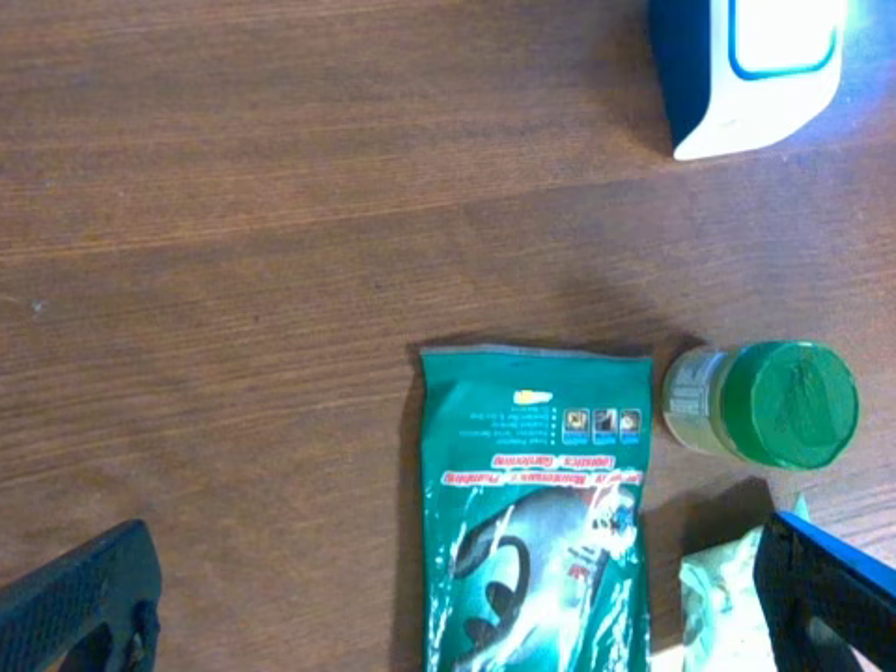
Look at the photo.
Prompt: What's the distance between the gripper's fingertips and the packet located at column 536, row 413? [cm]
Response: 24.8 centimetres

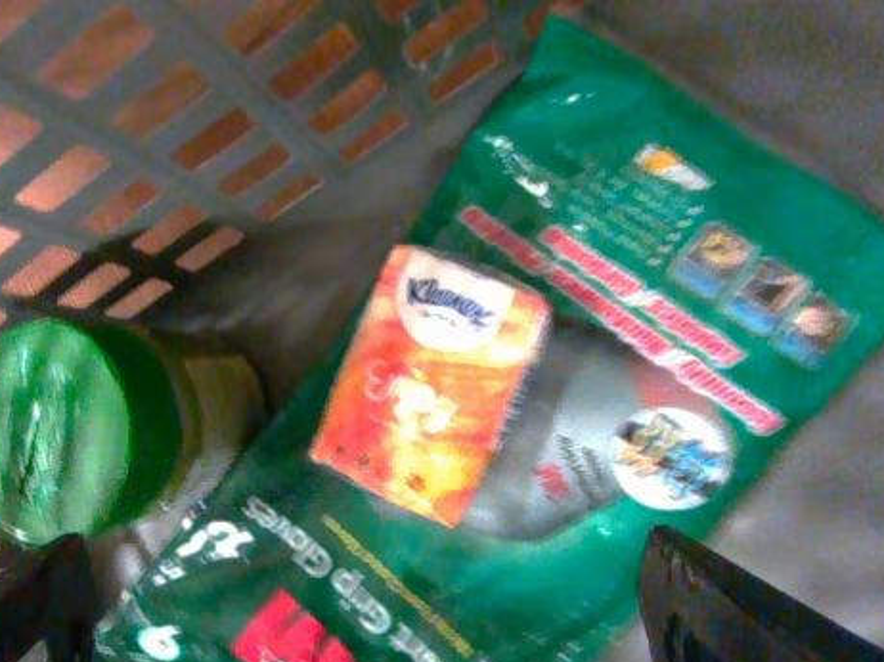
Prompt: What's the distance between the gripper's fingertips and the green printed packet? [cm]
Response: 15.1 centimetres

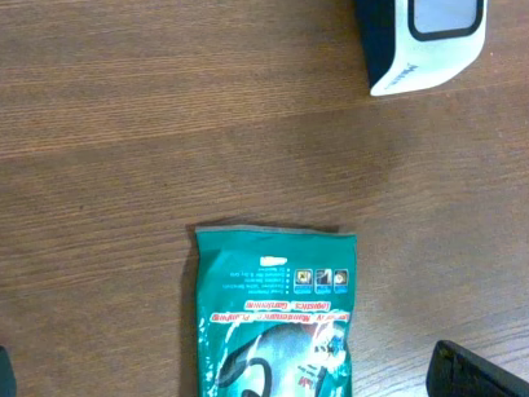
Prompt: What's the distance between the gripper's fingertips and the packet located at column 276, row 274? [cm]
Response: 24.8 centimetres

